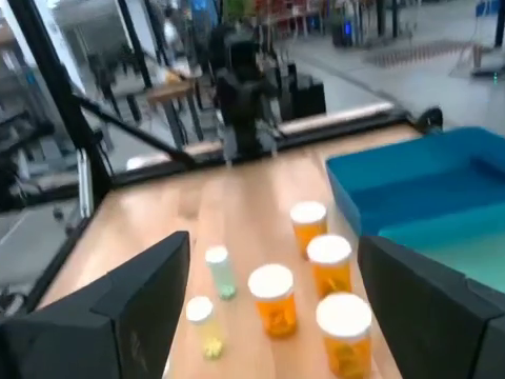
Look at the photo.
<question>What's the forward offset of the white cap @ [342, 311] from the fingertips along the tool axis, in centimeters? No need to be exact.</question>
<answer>13 centimeters</answer>
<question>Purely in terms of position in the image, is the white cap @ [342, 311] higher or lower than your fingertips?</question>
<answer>lower</answer>
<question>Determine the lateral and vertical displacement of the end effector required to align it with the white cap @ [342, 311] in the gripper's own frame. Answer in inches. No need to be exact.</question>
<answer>right: 3 inches, down: 6 inches</answer>
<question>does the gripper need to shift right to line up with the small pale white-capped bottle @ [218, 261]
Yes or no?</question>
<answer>no</answer>
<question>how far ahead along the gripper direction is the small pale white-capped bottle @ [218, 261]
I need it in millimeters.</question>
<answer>238 millimeters</answer>
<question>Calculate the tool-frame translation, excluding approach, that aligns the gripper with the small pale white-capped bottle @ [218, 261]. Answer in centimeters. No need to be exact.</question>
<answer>left: 4 centimeters, down: 16 centimeters</answer>
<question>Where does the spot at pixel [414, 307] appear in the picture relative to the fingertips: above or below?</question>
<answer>below</answer>
